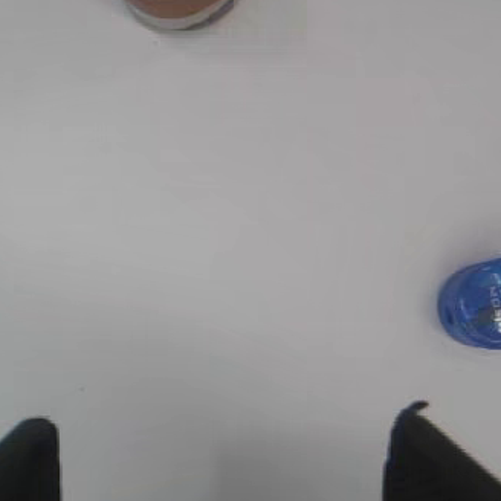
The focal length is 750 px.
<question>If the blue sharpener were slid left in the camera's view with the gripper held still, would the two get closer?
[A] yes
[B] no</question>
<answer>A</answer>
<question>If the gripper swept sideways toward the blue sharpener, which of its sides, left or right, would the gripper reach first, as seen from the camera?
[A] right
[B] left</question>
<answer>B</answer>
